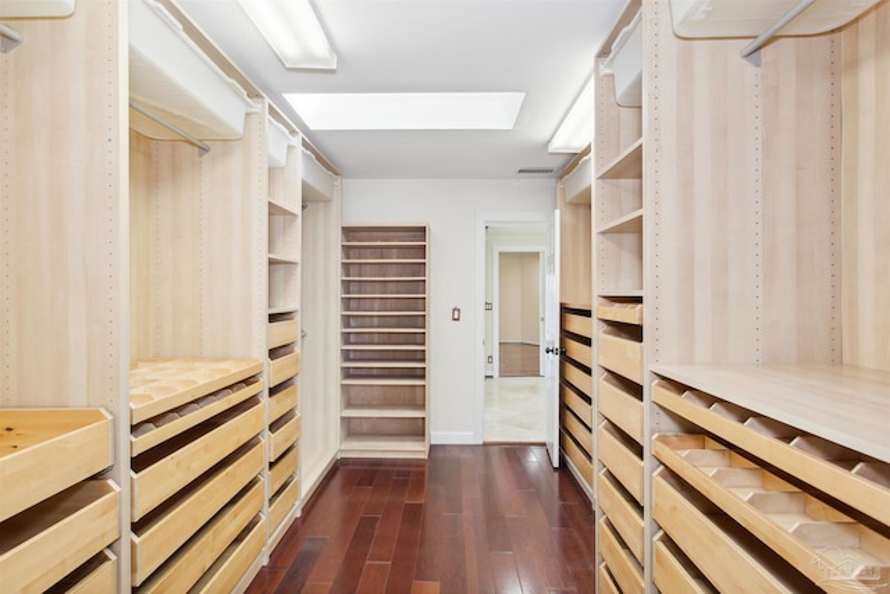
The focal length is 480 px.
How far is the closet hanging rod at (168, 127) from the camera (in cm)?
200.6
